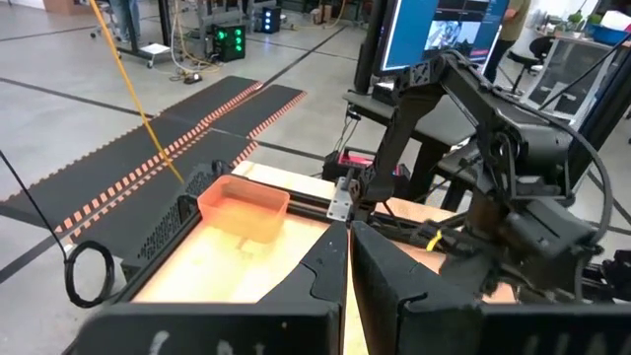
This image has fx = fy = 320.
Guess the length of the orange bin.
19.7 cm
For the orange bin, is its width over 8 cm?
yep
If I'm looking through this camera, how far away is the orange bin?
79.4 cm
